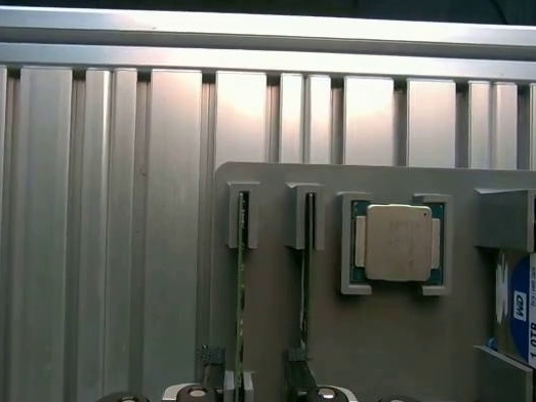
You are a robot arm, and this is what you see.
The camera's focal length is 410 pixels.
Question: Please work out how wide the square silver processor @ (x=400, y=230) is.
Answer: 0.038 m

